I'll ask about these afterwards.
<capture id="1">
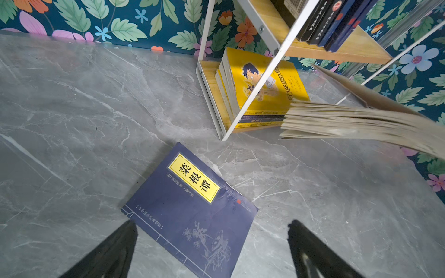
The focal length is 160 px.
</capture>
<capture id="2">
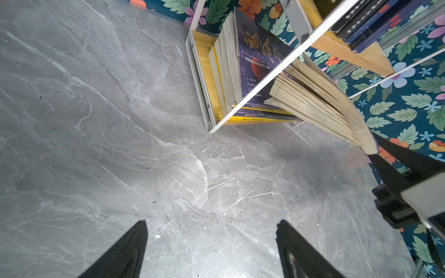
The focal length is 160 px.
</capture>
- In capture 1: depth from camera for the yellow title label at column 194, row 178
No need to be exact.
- 268 mm
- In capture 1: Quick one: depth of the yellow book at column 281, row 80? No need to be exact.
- 375 mm
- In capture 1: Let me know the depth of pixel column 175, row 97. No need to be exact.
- 362 mm
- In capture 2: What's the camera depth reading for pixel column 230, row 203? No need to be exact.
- 271 mm
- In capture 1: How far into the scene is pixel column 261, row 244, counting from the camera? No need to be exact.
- 268 mm
